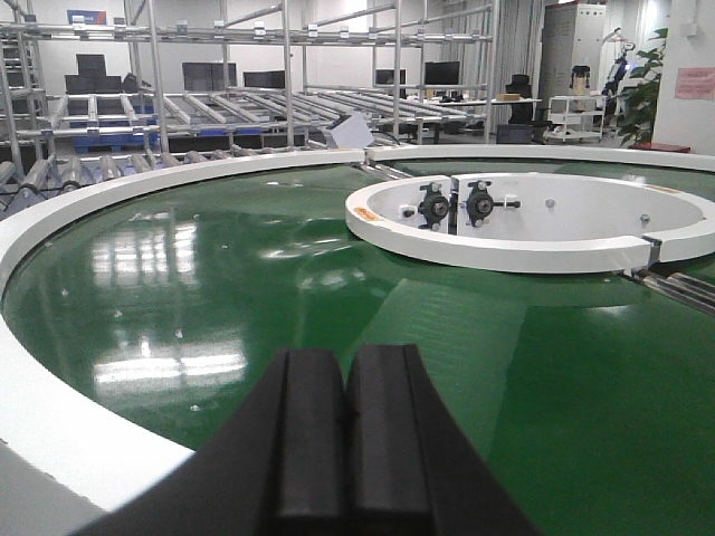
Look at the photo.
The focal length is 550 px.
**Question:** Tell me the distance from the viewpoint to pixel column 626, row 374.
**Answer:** 47.8cm

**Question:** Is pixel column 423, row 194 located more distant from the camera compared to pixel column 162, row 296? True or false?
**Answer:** True

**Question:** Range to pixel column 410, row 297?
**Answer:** 64.9cm

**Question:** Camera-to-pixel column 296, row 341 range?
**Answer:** 54.3cm

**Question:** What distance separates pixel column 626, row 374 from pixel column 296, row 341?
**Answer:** 29.6cm

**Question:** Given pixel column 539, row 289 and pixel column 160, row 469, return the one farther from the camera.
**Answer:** Pixel column 539, row 289

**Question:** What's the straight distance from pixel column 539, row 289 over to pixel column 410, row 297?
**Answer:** 15.6cm

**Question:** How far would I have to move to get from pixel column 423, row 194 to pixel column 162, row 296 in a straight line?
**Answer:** 65.5cm

